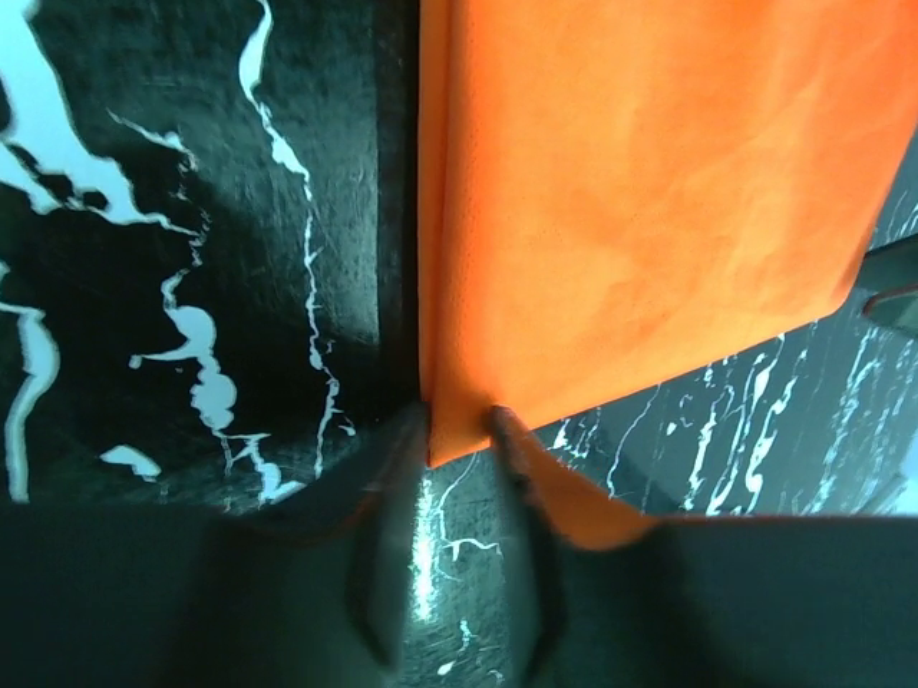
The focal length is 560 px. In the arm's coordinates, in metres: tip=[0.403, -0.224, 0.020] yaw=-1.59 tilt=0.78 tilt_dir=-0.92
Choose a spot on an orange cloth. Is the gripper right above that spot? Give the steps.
Orange cloth: at (654, 175)
Where the gripper would land: (454, 421)
Error right in the image ≈ 0.062 m
Error up in the image ≈ 0.061 m
Image right, in the arm's axes = (cos(yaw), sin(yaw)) = (cos(-1.59), sin(-1.59)) = (-0.019, -1.000)
Image up, in the arm's axes = (-sin(yaw), cos(yaw)) = (1.000, -0.019)
Move = error right × image right + error up × image up = 0.062 × (-0.019, -1.000) + 0.061 × (1.000, -0.019) = (0.060, -0.063) m
New position = tip + move = (0.403, -0.224) + (0.060, -0.063) = (0.463, -0.287) m
Length of the move = √(0.060² + (-0.063)²) = 0.087 m
Lined up (within 0.02 m)? 0.087 ≥ 0.02, so no
